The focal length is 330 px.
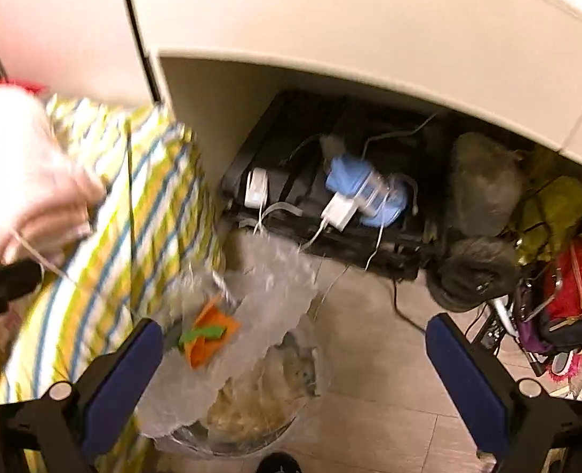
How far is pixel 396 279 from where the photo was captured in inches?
32.33

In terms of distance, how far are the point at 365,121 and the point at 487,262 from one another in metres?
0.545

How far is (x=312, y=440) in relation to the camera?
64.2cm

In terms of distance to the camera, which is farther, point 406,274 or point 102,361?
point 406,274

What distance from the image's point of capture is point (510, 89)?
10.57 inches

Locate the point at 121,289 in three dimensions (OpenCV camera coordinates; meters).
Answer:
(-0.250, 0.079, 0.432)

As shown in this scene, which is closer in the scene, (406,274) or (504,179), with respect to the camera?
(504,179)

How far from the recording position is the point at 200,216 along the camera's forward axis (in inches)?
23.86

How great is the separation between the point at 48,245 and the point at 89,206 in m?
0.095

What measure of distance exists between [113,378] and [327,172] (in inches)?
27.90

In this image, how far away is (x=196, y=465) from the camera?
60.4cm

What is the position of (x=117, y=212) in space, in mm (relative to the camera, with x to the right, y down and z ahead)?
(-254, -35, 431)

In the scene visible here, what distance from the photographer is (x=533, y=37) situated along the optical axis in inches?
8.21

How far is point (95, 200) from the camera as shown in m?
0.411

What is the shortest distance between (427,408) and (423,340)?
17.7 cm

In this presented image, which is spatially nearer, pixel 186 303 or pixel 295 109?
pixel 186 303

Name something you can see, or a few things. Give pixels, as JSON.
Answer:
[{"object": "clear trash bin", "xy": [242, 439]}]

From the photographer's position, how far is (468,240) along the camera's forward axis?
2.084 feet
